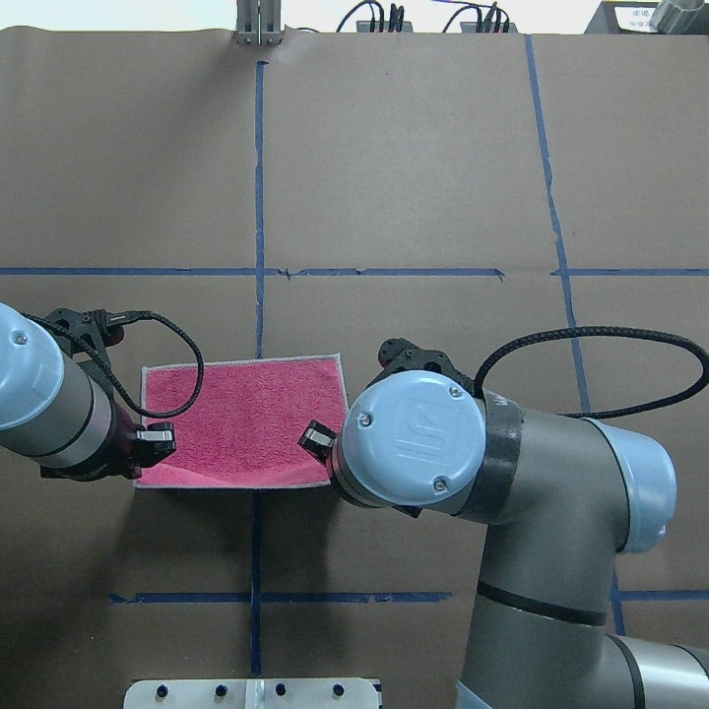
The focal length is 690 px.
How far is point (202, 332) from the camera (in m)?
0.866
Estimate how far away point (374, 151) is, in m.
0.971
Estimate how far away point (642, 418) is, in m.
0.830
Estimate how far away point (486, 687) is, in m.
0.397
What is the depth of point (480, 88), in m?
1.004
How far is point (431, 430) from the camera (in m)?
0.384
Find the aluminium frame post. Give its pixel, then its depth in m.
(258, 22), 0.989 m
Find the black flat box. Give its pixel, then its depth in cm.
(610, 18), 110.8 cm
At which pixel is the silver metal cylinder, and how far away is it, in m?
(671, 17), 1.078 m
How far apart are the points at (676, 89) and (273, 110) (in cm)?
59.7
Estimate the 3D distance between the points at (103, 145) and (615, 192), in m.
0.712
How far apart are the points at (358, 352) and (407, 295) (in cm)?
10.3
